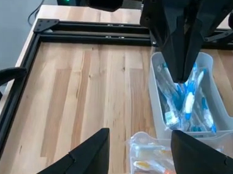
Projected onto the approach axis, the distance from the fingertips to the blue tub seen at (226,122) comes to 0.256 metres.
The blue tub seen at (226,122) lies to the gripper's right.
